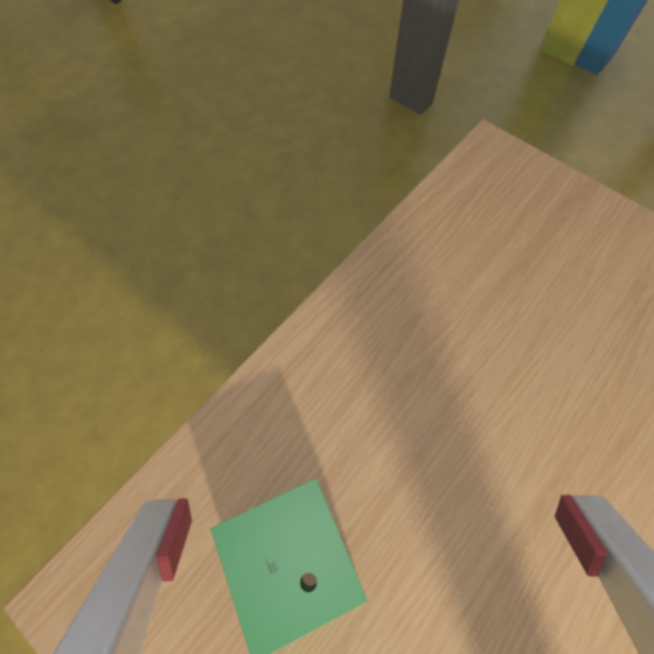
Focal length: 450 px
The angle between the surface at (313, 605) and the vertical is 90°.
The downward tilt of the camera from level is 66°.
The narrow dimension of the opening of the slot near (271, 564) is 0.7cm.
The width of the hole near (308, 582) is 1.5cm.
